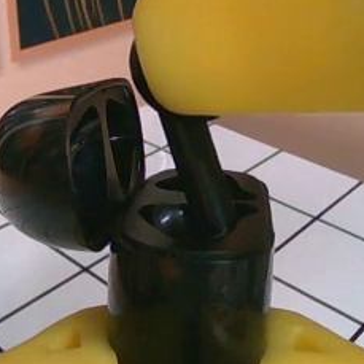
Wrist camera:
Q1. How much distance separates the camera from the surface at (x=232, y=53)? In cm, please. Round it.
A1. 7 centimeters

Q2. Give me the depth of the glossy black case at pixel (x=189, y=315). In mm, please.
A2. 72 millimeters

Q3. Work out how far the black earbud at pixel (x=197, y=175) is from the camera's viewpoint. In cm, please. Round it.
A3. 7 centimeters

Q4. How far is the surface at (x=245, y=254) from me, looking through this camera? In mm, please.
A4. 71 millimeters

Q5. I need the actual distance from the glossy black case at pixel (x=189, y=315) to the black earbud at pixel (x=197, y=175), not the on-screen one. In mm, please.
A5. 16 millimeters

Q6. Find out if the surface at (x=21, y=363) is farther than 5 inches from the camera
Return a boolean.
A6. false

